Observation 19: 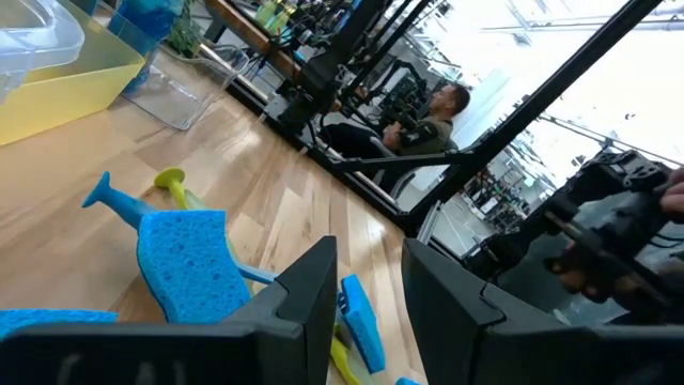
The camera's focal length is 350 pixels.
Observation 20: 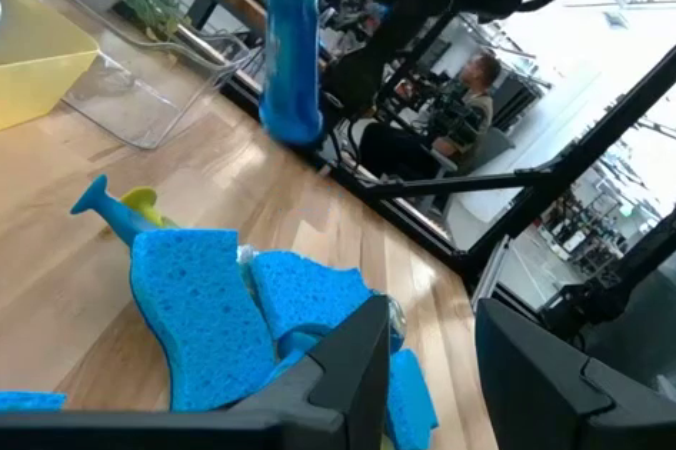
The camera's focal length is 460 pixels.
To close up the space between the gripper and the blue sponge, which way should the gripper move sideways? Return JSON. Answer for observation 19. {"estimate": "left"}
